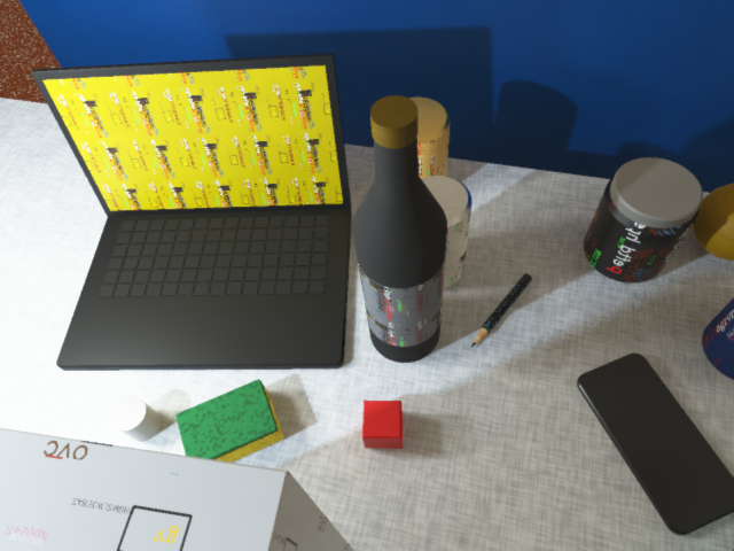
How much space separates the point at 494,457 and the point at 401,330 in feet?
0.488

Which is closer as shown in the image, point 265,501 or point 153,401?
point 265,501

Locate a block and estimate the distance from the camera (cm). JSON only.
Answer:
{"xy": [382, 424], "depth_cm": 50.8}

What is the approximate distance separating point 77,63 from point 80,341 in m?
0.624

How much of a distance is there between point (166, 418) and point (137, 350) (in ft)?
0.277

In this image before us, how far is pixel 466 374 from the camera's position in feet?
1.855

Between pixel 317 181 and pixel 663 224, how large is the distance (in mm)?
369

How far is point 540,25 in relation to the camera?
70.7cm

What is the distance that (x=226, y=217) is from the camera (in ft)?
2.259

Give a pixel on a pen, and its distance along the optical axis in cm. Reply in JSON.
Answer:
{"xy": [502, 308], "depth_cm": 59.1}

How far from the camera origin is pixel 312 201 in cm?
67.4

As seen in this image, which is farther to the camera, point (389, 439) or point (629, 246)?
point (629, 246)

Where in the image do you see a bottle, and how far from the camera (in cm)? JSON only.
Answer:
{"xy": [400, 240], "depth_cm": 41.0}

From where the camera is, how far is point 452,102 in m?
0.845

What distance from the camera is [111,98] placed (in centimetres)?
58.6

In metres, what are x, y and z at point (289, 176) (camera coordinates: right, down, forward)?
(-0.091, -0.117, 0.649)

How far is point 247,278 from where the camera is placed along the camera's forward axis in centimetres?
63.6

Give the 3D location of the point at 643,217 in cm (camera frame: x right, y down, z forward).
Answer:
(26.1, -5.5, 52.0)

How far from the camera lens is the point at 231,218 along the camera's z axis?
68.6 centimetres

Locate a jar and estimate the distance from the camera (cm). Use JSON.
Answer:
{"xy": [641, 219], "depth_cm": 52.3}

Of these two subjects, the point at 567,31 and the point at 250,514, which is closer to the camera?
the point at 250,514
